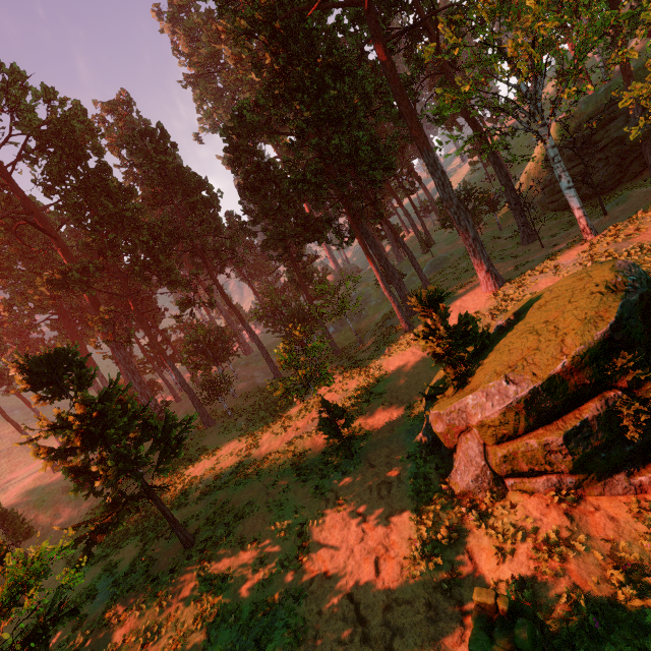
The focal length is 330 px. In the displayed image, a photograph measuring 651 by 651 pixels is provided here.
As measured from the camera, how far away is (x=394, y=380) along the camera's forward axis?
20547 mm

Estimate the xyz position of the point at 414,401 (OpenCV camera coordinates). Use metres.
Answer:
(4.88, 4.15, 17.84)

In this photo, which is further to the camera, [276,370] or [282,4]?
[276,370]

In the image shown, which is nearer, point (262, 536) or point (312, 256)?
point (262, 536)

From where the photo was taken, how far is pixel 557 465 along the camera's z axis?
8.84 metres

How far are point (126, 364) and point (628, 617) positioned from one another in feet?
132

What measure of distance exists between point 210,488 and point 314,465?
7.36 meters

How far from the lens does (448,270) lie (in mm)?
35031

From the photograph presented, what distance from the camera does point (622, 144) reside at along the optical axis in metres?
27.1

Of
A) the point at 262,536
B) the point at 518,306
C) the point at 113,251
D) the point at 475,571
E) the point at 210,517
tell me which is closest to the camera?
the point at 475,571

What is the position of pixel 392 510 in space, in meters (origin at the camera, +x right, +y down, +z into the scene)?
(2.54, 7.04, 12.41)

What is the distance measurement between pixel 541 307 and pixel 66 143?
125 feet

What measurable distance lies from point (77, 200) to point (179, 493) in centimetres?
2450

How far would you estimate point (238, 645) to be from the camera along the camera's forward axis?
10.6m

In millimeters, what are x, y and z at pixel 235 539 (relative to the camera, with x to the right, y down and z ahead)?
(-4133, 9831, 14945)

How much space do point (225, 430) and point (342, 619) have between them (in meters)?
20.9

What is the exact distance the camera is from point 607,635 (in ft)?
21.9

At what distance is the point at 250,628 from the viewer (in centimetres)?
1102

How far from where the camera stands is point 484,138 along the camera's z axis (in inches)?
1058

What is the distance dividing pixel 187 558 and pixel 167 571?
3.22 ft

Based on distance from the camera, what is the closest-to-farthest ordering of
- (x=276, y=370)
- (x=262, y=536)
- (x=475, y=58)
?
1. (x=262, y=536)
2. (x=475, y=58)
3. (x=276, y=370)

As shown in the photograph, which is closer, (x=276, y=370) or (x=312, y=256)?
(x=276, y=370)

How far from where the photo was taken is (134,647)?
12.3 metres
